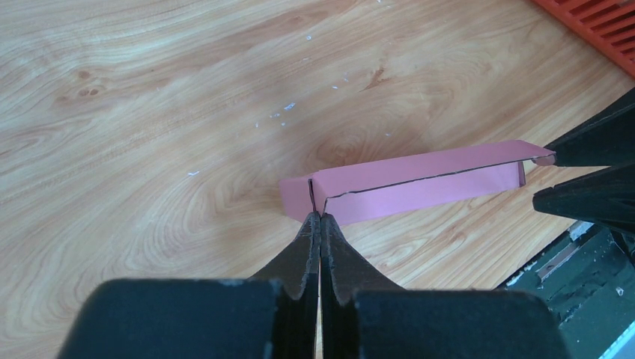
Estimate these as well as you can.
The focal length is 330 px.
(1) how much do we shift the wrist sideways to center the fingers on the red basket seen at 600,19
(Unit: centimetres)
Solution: 24.4 cm to the right
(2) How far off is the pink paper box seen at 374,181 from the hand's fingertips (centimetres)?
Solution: 3.0 cm
